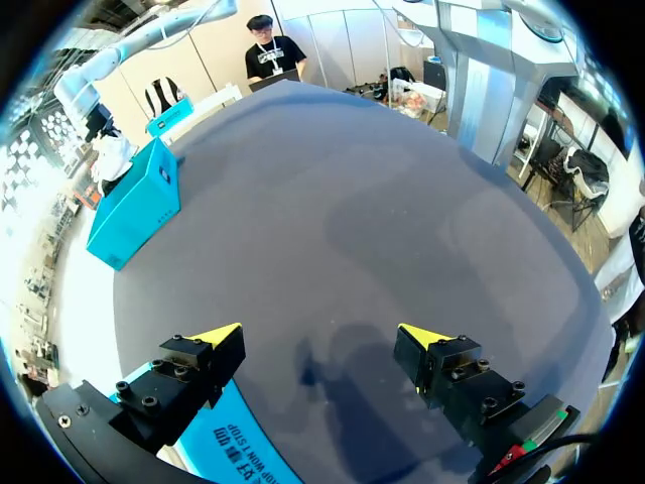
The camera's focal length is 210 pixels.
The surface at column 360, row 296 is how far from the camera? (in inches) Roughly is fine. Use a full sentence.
Along the camera's viewing axis, the surface at column 360, row 296 is 11 in out.
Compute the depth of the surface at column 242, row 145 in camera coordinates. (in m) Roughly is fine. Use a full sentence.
The camera sees the surface at column 242, row 145 at a depth of 0.54 m.
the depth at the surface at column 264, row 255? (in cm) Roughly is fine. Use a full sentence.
In camera coordinates, the surface at column 264, row 255 has a depth of 33 cm.
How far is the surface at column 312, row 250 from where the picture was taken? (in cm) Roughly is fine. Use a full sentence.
From where the picture was taken, the surface at column 312, row 250 is about 32 cm away.
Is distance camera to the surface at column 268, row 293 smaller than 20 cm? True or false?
false
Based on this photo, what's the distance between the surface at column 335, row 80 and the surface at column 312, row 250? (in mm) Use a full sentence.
Measured point to point, the surface at column 335, row 80 and the surface at column 312, row 250 are 2542 mm apart.
